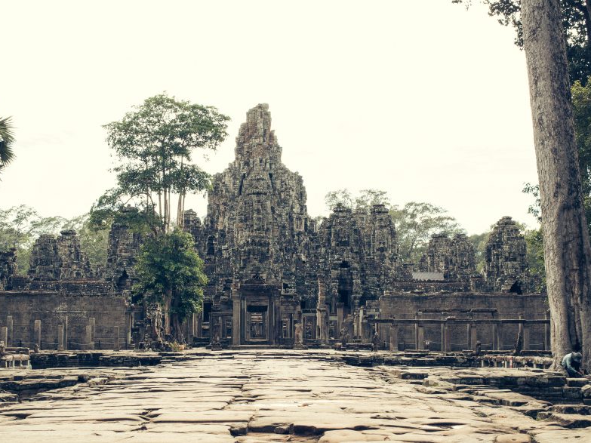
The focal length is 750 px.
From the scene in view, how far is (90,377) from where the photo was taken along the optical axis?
13317 millimetres

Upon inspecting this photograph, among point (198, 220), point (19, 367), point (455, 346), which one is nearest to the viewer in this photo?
point (19, 367)

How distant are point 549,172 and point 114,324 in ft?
70.8

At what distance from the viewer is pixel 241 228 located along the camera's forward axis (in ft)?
143

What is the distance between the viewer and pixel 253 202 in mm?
43150

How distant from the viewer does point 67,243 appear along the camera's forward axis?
46.5 m

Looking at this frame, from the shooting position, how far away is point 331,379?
1367 centimetres

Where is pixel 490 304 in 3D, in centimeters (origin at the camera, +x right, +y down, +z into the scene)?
(869, 370, 3398)

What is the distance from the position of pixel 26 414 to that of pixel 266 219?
34887 mm

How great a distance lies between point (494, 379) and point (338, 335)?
26.0m

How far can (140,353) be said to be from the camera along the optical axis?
22997 millimetres

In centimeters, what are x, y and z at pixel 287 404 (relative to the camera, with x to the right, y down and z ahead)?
(-10, 214, 879)

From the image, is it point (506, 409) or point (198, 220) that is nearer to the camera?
point (506, 409)

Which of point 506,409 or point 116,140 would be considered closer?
point 506,409

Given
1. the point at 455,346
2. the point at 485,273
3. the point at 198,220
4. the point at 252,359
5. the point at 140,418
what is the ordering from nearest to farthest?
the point at 140,418 < the point at 252,359 < the point at 455,346 < the point at 485,273 < the point at 198,220

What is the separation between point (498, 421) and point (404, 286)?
31841 mm

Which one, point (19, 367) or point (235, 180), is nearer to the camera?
point (19, 367)

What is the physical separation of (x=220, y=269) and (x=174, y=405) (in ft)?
129

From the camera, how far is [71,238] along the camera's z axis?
46.9 metres

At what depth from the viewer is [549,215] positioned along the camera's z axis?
17583 millimetres

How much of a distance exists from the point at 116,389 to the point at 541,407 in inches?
234

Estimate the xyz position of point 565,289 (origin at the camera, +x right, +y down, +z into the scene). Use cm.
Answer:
(606, 153, 1722)

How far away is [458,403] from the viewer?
9583 mm
